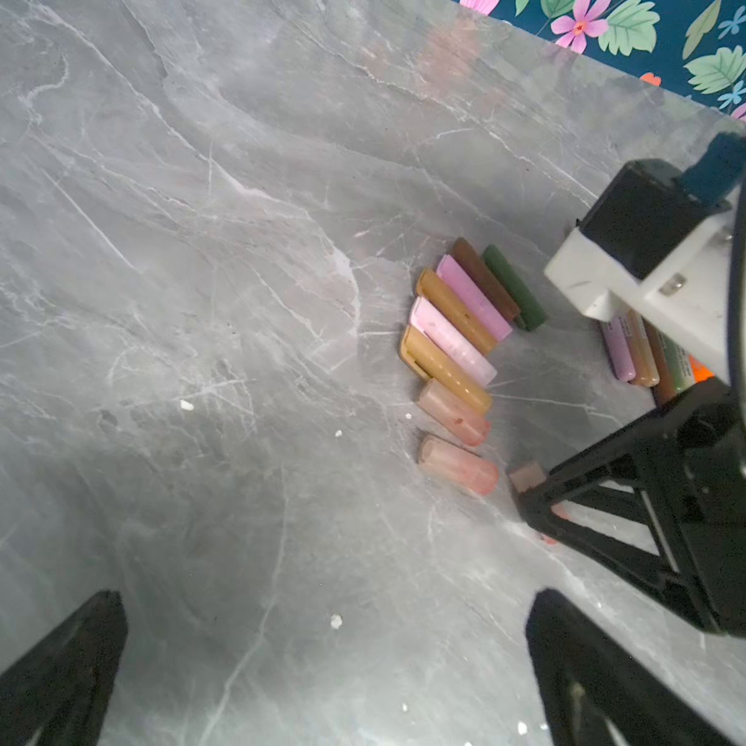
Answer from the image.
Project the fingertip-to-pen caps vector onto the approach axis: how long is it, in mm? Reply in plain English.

148 millimeters in the pointing direction.

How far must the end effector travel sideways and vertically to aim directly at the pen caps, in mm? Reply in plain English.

71 millimeters right and 2 millimeters up in the end effector's frame.

